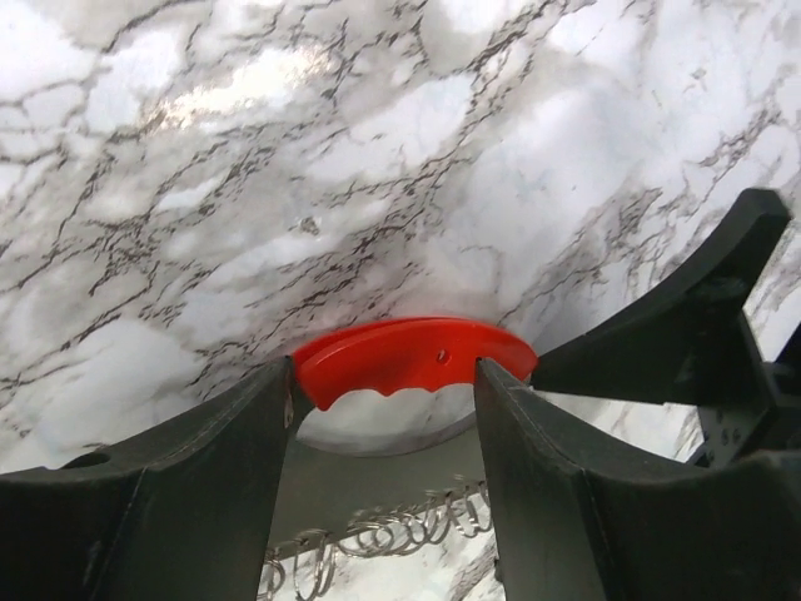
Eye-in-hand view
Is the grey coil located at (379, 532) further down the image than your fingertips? Yes.
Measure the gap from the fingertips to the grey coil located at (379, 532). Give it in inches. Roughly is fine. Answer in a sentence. Distance from the claw tips to the grey coil located at (379, 532) is estimated at 4 inches.
